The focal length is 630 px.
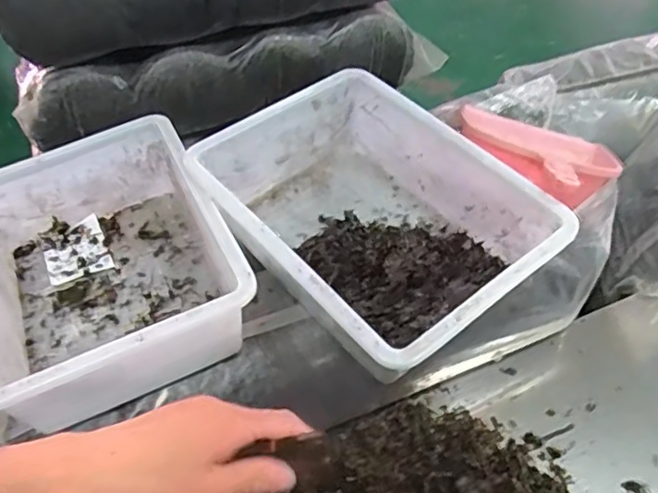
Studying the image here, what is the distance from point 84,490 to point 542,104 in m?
0.908

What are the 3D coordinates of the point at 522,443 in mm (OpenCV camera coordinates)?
(240, 245, 786)

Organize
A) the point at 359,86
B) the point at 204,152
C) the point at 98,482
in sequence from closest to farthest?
the point at 98,482
the point at 204,152
the point at 359,86

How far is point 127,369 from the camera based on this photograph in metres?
0.585

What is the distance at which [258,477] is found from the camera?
15.74 inches

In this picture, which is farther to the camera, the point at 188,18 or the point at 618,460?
the point at 188,18

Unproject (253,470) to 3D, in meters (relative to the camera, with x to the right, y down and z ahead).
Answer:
(-0.048, 0.144, 0.400)

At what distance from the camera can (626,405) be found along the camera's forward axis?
824 millimetres

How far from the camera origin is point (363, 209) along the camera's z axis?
800 millimetres

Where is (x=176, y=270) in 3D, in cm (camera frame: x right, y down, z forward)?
(-18.8, 2.9, 76.8)

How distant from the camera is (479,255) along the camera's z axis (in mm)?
763

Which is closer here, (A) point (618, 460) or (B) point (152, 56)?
(A) point (618, 460)

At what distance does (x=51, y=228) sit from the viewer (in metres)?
0.835

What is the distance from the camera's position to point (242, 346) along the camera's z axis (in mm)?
685

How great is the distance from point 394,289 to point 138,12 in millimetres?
809

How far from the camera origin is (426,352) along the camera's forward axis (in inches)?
22.27

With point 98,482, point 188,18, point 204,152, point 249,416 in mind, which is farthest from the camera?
point 188,18

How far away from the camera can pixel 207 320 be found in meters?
0.583

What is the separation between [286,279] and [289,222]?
129mm

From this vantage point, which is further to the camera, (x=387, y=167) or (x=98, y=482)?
(x=387, y=167)

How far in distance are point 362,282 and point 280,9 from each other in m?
0.799

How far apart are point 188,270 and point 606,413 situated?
0.560m

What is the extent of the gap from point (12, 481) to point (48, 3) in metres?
0.992
